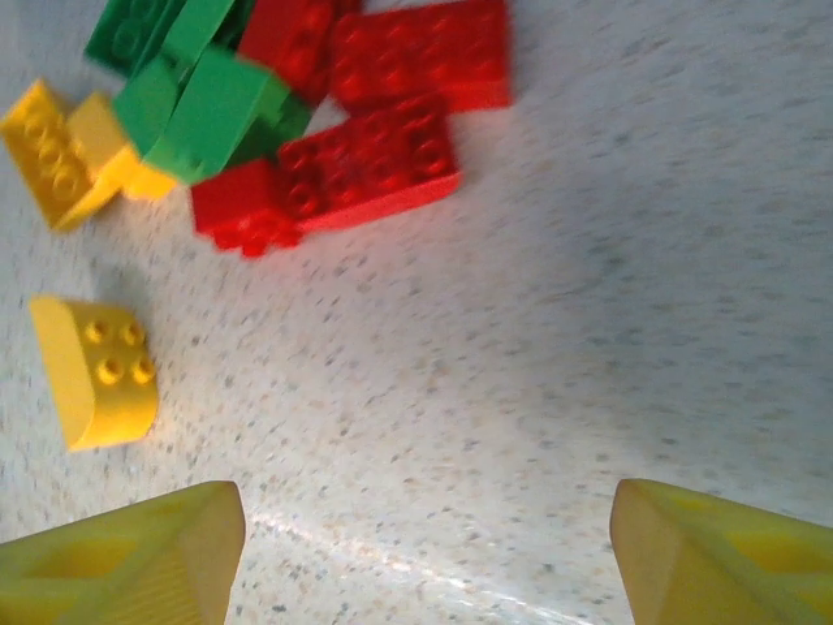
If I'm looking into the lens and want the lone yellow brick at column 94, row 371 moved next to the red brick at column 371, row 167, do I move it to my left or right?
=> left
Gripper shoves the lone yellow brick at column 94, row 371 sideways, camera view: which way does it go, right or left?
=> left
